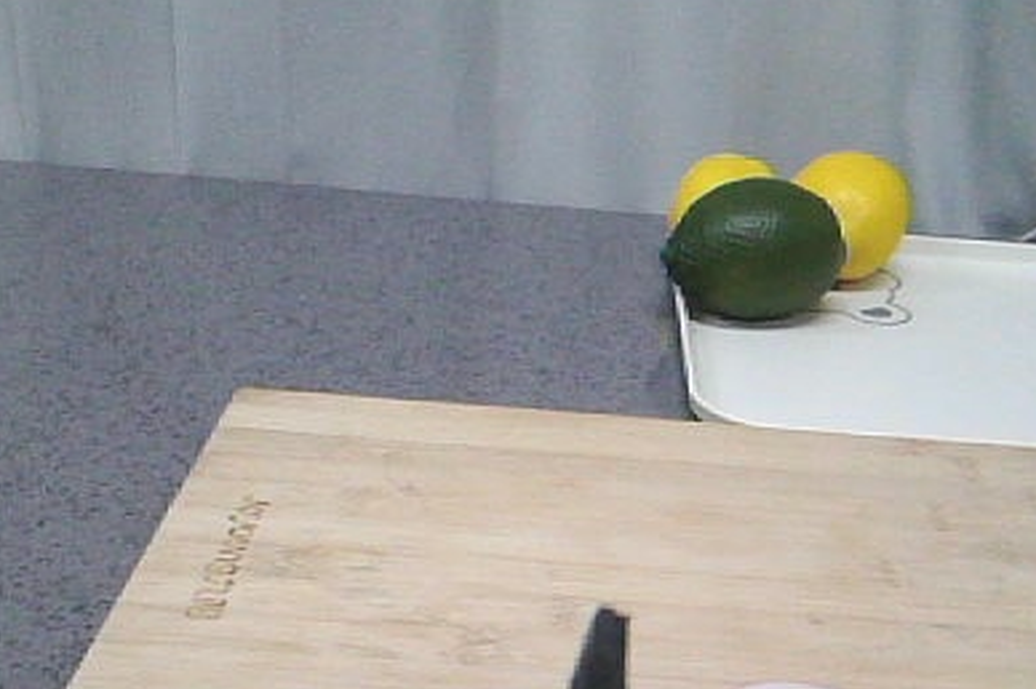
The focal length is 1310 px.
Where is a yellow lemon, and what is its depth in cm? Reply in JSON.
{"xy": [869, 190], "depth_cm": 66.7}
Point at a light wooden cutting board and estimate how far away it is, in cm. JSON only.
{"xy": [369, 570], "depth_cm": 39.9}
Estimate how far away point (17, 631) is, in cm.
38.7
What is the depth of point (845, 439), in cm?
50.4
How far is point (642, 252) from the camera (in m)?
0.734
